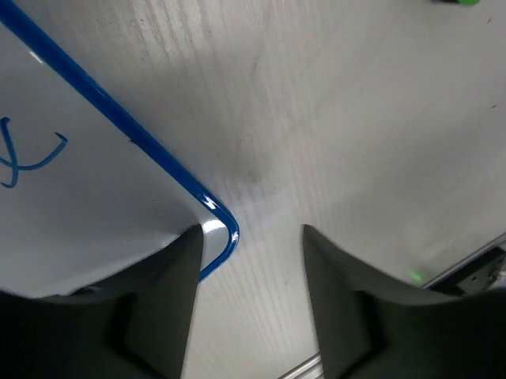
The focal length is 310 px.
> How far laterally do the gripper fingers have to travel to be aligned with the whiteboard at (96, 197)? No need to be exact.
Maybe 6 cm left.
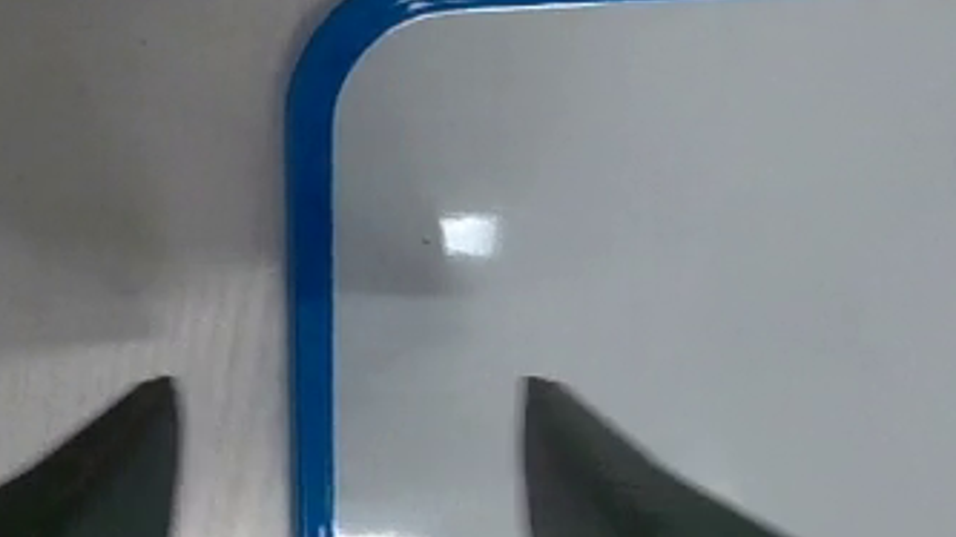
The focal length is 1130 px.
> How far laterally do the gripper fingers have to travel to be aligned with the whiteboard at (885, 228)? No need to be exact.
Maybe 9 cm right.
